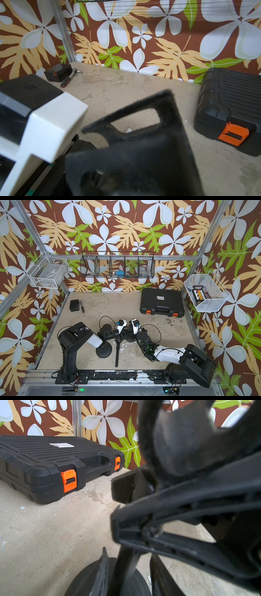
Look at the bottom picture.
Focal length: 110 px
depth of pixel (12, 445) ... 10.7in
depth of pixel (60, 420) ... 20.6in
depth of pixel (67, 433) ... 22.9in
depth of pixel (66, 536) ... 7.9in
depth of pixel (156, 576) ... 3.1in
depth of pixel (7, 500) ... 9.3in
